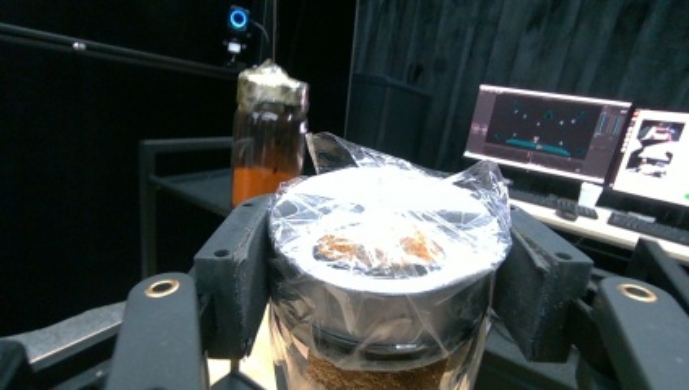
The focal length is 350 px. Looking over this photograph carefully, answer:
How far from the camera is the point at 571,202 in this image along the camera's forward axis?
1566 millimetres

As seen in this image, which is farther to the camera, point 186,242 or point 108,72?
point 186,242

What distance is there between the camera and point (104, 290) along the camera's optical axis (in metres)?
1.199

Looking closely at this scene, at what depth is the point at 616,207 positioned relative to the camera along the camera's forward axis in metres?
1.524

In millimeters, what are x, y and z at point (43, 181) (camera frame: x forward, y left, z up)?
(975, 837, 42)

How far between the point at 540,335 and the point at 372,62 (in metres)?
2.328

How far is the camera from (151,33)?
113.2cm

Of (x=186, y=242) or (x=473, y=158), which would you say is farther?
(x=473, y=158)

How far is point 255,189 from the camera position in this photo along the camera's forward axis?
276mm

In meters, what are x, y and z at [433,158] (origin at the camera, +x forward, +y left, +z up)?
(2.078, -0.526, 0.224)

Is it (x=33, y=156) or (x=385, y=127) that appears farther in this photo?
(x=385, y=127)

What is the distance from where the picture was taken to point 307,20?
142.3 centimetres

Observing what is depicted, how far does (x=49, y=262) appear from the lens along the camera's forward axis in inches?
40.88

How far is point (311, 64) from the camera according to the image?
4.783 ft

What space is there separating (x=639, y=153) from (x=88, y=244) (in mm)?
2071

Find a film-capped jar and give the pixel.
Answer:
(382, 268)

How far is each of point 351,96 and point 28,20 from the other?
1.115 metres

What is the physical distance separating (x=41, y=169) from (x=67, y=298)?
0.421 metres
